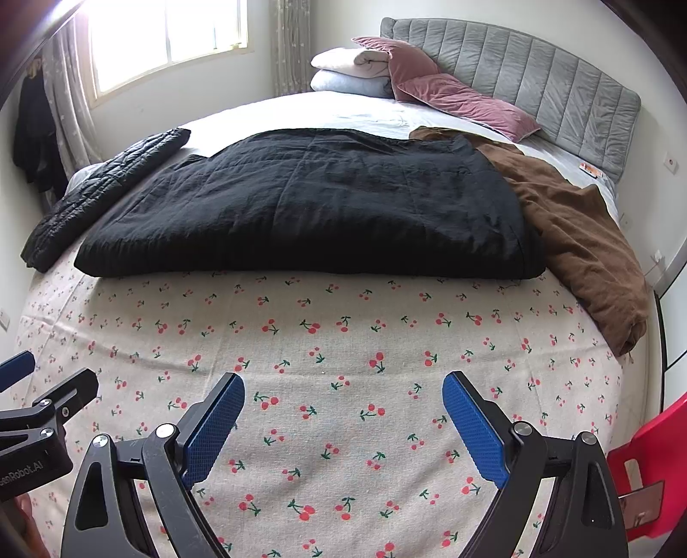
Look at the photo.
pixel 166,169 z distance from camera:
38.4 cm.
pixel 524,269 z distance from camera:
24.1 cm.
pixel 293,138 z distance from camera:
39.1 cm.
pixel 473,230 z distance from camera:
24.9 cm.
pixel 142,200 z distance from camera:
29.4 cm.
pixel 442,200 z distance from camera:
28.8 cm.
